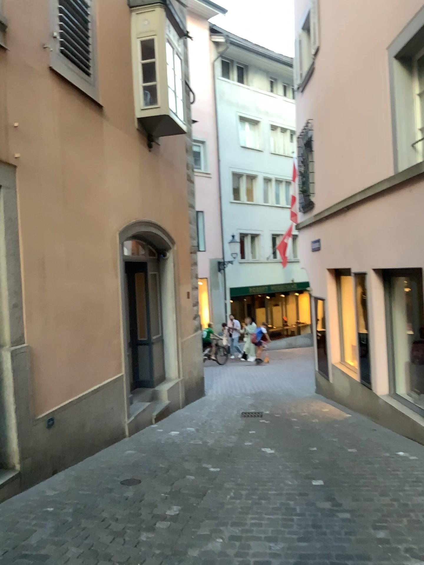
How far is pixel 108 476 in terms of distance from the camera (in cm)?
433

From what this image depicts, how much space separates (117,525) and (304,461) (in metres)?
2.16

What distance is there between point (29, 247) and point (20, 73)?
5.09ft

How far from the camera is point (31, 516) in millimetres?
3436

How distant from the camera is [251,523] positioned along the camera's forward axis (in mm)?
3291

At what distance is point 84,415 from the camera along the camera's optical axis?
4.97 meters

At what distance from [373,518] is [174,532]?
1375 mm

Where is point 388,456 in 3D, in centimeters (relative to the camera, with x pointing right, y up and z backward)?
(181, -184, -482)

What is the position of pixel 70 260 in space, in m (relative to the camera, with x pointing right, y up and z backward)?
(-1.48, 0.17, -5.00)

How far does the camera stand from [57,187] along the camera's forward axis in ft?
15.7

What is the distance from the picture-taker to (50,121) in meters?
4.73

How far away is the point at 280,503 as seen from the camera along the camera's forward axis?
3652 millimetres

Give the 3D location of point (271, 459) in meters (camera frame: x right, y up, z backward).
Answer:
(0.62, -1.87, -4.84)

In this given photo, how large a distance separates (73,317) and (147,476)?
1771 millimetres

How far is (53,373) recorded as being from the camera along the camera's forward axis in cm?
457

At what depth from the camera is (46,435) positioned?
438cm
